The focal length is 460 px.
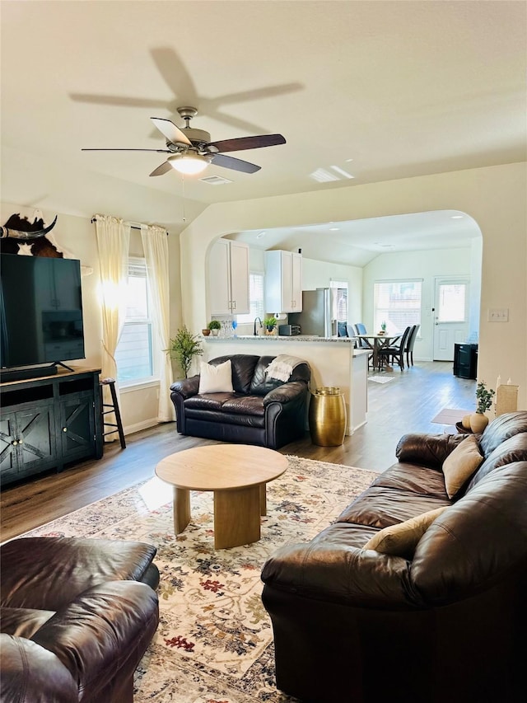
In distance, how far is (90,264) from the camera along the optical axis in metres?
5.05

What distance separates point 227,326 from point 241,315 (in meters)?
0.74

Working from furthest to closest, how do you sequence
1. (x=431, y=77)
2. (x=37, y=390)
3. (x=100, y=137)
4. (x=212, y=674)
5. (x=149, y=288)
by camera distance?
(x=149, y=288), (x=37, y=390), (x=100, y=137), (x=431, y=77), (x=212, y=674)

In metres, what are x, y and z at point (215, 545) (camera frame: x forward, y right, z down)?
(2.93, -0.31, 1.23)

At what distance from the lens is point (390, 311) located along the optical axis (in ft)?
40.7

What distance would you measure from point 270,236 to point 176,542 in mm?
5639

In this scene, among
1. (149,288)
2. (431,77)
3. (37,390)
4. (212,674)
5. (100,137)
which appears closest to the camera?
(212,674)

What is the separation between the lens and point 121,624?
1.43 metres

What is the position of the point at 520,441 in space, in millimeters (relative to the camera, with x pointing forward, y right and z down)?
(2131, 1183, 414)

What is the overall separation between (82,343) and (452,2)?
408 centimetres

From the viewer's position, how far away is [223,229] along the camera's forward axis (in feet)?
19.3

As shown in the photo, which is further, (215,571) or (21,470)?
(21,470)

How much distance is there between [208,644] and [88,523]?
1.54 meters

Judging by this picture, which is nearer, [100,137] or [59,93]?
[59,93]

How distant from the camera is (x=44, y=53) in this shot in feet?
7.46

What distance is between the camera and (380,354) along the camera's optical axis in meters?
10.4

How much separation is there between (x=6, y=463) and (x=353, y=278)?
32.2ft

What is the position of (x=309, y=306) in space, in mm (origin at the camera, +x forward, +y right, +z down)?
(8961, 886, -862)

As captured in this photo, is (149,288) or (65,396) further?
(149,288)

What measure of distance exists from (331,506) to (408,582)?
2.13 m

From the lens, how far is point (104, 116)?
10.1 ft

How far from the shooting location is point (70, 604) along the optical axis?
1.49 meters

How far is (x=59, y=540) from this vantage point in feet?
7.14
